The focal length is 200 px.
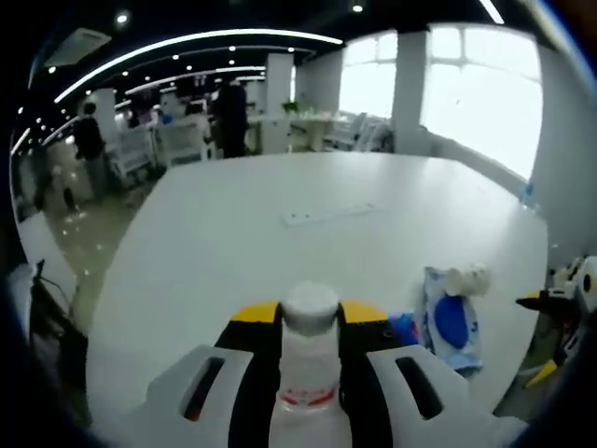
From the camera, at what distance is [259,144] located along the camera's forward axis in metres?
2.968

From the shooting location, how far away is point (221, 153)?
2327mm

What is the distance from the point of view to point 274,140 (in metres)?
2.863

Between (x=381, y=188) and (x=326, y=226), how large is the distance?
335 mm

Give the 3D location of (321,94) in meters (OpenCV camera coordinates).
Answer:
(0.388, -3.264, 4.476)

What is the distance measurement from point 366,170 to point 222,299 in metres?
0.767

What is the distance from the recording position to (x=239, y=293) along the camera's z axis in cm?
28.9

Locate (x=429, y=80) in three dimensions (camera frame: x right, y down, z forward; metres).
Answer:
(1.689, -1.899, 1.827)

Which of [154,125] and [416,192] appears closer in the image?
[416,192]

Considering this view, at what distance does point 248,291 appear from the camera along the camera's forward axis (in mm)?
294

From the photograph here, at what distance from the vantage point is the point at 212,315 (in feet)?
0.807

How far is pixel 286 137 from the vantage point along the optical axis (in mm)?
2990

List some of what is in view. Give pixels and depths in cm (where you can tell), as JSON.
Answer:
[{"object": "clear water bottle", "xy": [309, 322]}, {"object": "round white table", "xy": [234, 253], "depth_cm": 36.5}, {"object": "white power strip", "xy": [331, 215], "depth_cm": 50.1}]

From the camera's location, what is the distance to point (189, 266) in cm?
32.1

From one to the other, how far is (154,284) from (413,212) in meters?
0.679

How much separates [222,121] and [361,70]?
2927 millimetres

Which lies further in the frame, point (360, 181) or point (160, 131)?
point (160, 131)

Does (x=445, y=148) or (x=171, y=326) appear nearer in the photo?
(x=171, y=326)
